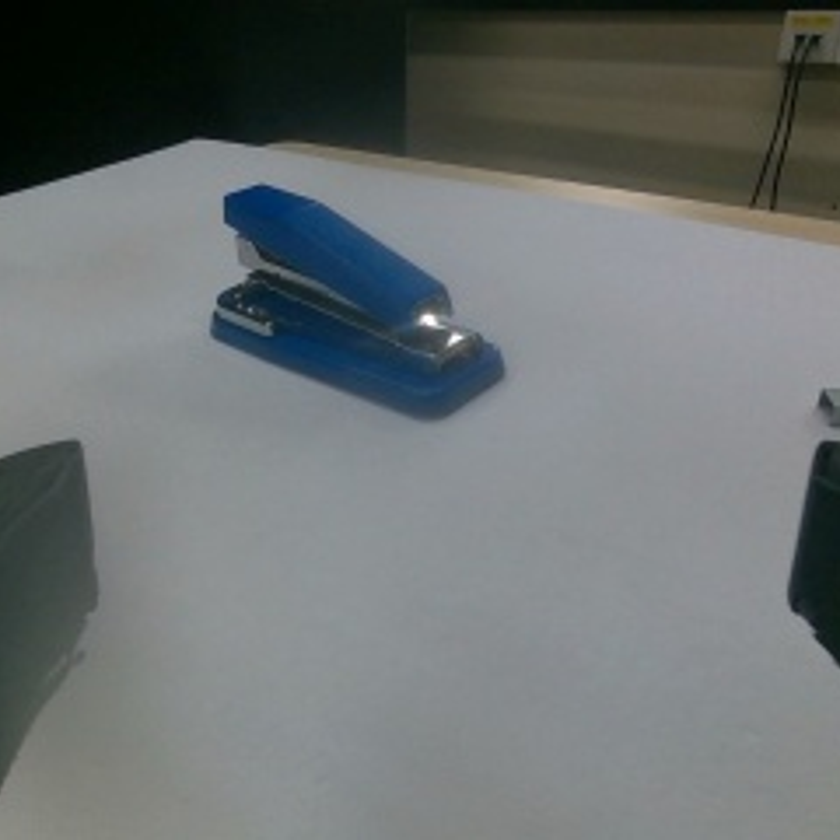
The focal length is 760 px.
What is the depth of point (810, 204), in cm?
135.5
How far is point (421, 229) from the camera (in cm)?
44.9
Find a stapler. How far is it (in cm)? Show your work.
Pixel: (337, 309)
Edge pixels: (329, 380), (380, 242)
Apparent size = √((380 - 329)² + (380 - 242)²) = 147 px
Physical size ≈ 5.7 cm
Depth = focal length × physical size / apparent size = 760 × 5.7 / 147 = 29.5 cm
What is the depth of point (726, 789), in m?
0.15
